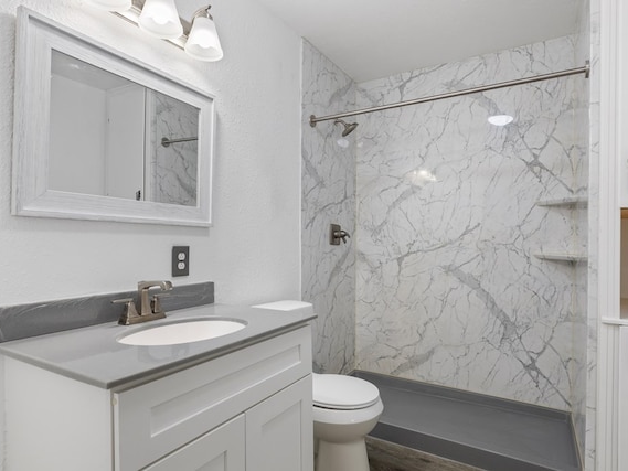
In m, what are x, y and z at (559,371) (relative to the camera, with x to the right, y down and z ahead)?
(1.50, 0.83, 2.21)

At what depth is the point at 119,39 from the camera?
1299mm

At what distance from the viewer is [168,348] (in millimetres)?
929

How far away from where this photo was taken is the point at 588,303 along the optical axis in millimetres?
1494

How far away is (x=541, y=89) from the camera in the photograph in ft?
7.48

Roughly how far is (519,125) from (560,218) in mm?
656

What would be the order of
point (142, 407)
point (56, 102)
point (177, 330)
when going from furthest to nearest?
point (177, 330) → point (56, 102) → point (142, 407)

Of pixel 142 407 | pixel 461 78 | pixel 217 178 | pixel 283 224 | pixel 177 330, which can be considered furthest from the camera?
pixel 461 78

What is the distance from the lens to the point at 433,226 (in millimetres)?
2606

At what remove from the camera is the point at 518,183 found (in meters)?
2.34

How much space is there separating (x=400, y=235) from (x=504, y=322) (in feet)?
2.98

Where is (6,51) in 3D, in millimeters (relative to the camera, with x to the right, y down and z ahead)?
(-862, -516, 1029)

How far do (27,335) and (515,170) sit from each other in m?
2.60

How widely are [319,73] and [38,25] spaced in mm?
1679

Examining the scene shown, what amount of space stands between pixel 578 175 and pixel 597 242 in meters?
0.74

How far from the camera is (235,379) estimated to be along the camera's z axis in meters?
1.04

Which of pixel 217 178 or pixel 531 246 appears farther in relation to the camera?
pixel 531 246

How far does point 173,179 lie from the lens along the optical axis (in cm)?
150

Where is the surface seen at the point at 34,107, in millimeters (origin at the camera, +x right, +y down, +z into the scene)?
(-813, -373, 1069)

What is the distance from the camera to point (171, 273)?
1.47m

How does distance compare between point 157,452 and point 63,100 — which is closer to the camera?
point 157,452

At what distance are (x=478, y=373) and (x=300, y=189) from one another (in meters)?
1.71

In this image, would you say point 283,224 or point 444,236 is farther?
point 444,236
